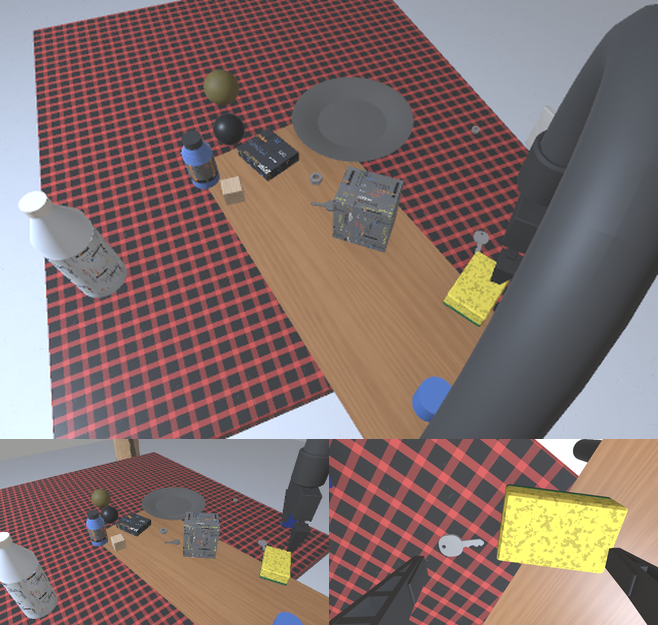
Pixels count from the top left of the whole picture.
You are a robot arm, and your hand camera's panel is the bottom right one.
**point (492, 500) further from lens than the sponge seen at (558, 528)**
yes

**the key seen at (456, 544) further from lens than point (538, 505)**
yes

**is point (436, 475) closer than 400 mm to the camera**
yes

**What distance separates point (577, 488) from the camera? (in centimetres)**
approximately 18.6 cm

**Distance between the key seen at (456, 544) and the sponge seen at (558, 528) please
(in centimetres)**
approximately 9.7 cm

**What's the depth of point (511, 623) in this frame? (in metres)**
approximately 0.252 m

